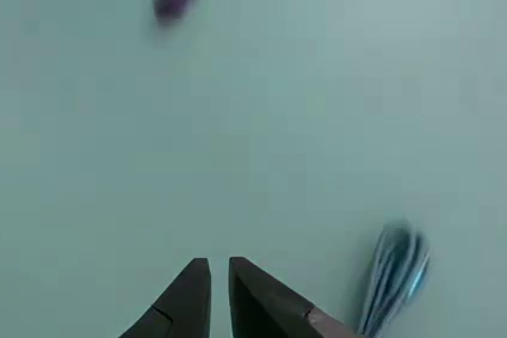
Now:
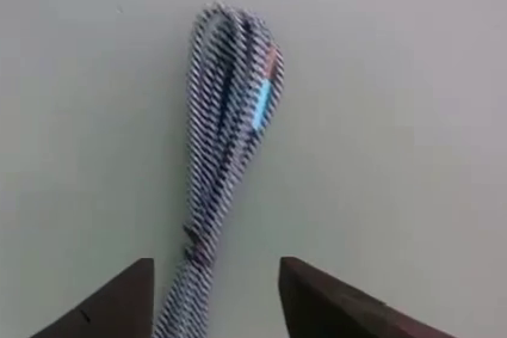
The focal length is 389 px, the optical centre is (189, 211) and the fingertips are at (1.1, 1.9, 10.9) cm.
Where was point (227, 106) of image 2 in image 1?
[393, 279]
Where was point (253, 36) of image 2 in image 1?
[420, 247]
